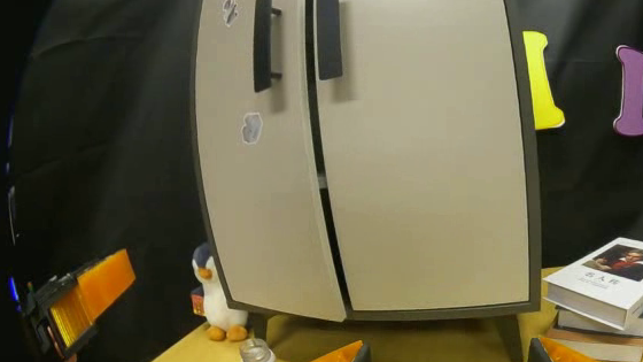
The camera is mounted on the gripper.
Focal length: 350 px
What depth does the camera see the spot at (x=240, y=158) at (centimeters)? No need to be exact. 41 centimeters
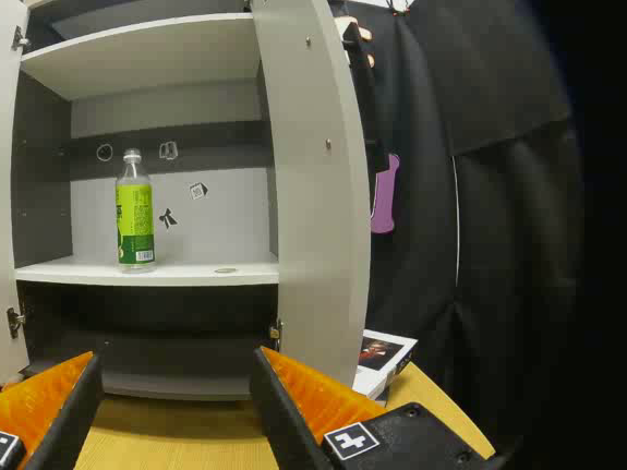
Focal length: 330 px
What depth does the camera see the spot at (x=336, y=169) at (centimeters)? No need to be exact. 24 centimeters
